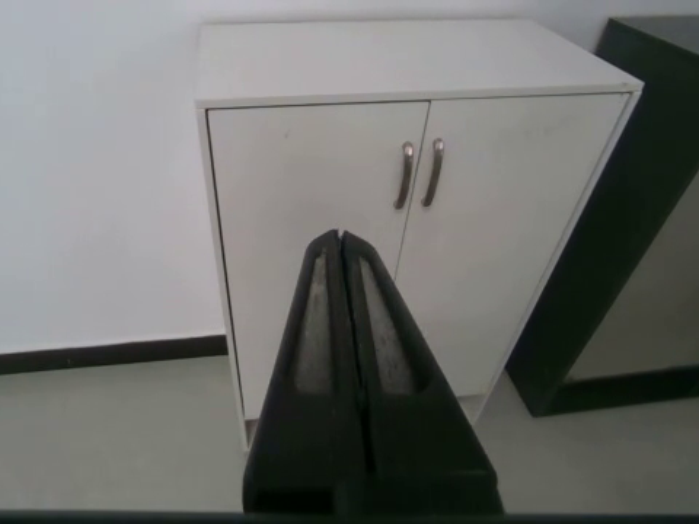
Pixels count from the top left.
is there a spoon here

No

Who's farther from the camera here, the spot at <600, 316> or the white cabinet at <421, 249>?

The spot at <600, 316>

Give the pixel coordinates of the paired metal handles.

<407, 172>

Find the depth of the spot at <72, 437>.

Approx. 94.5 cm

